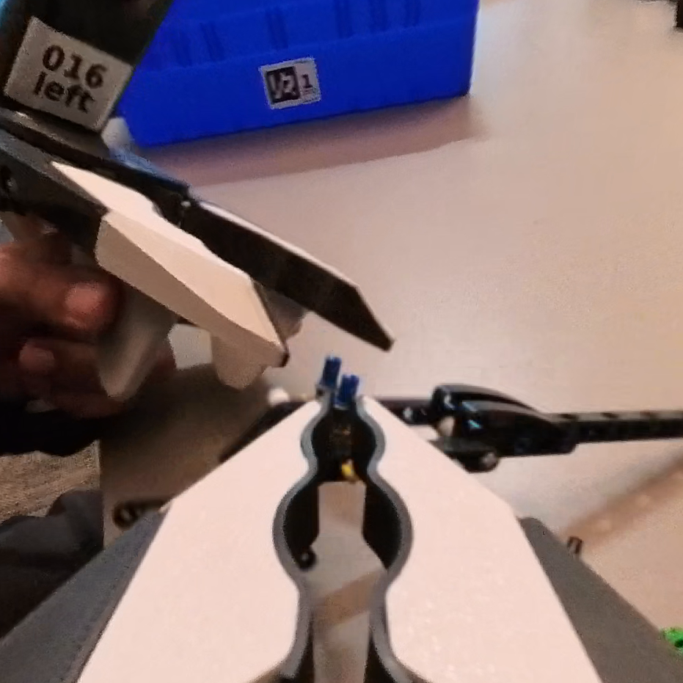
Operator: What distance separates the spot at pixel (72, 3) from the camera? Use a full sentence.
Robot: The spot at pixel (72, 3) appears at a camera distance of 23.0 cm.
Operator: Please report the distance between the lens and the spot at pixel (648, 12). Use a full sentence.
Robot: The camera's distance to the spot at pixel (648, 12) comes out to 56.7 cm.
Operator: Can you estimate how far the spot at pixel (141, 617) is from the spot at pixel (557, 554)? Use a full sentence.
Robot: The distance from the spot at pixel (557, 554) to the spot at pixel (141, 617) is 5.9 cm.
Operator: Depth estimate for the spot at pixel (103, 435), please. Use a full sentence.
Robot: Measured from the camera, the spot at pixel (103, 435) is 26.5 cm away.
Operator: Is the spot at pixel (233, 21) farther from the camera than the spot at pixel (616, 656), or is it the other way around? Use a full sentence.
Robot: Comparing the spot at pixel (616, 656) and the spot at pixel (233, 21), the more distant object is the spot at pixel (233, 21).
Operator: Estimate how far from the lens the spot at pixel (141, 617) is. Use a full sentence.
Robot: The camera depth at the spot at pixel (141, 617) is 7.1 cm.
Operator: Compute the depth of the spot at pixel (557, 554) in camera coordinates. Use a full sentence.
Robot: The camera depth at the spot at pixel (557, 554) is 8.2 cm.
